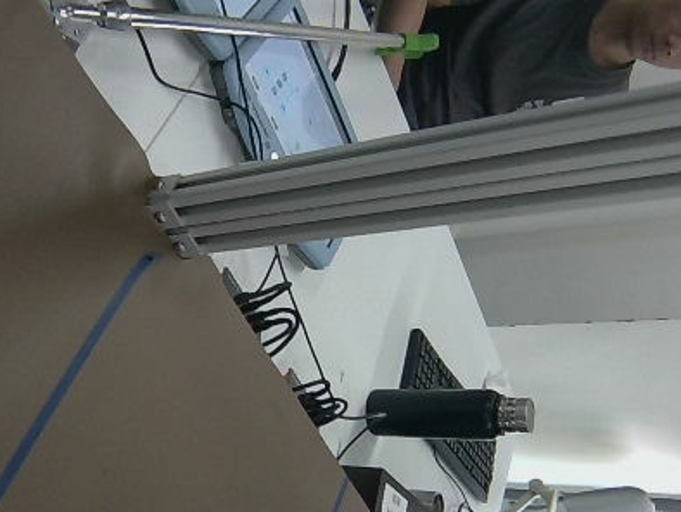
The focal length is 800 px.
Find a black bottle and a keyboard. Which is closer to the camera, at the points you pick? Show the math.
Black bottle: pixel (426, 414), depth ≈ 114.9 cm
Keyboard: pixel (434, 374), depth ≈ 146.6 cm
Compare the depths: 114.9 < 146.6
Answer: black bottle
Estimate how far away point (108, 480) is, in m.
0.62
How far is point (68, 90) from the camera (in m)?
0.57
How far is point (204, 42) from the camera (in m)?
0.87
